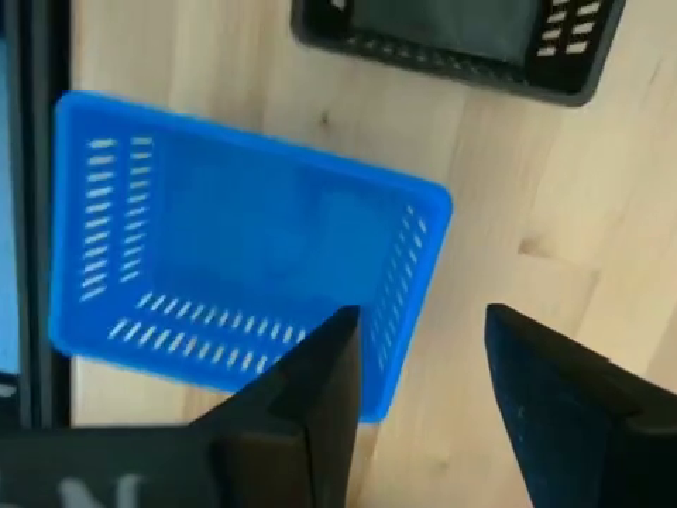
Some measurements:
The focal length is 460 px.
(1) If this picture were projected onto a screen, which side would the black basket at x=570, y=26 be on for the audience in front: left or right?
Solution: right
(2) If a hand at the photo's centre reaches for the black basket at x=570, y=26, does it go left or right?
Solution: right
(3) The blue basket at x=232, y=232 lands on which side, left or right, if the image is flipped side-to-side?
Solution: right
